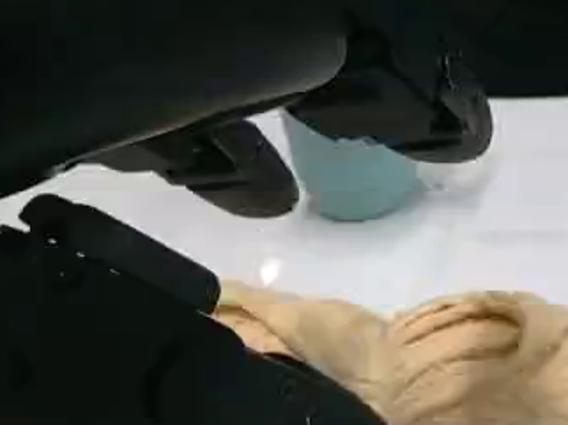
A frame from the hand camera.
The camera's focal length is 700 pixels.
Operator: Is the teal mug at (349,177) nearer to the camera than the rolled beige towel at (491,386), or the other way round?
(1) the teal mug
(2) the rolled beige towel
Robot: (2)
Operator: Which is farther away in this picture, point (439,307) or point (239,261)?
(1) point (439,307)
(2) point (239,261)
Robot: (2)
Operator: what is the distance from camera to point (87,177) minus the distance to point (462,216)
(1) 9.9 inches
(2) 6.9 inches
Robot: (2)
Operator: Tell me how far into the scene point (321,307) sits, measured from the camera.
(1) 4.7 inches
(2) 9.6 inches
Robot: (2)
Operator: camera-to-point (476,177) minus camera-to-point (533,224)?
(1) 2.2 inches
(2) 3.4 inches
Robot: (1)
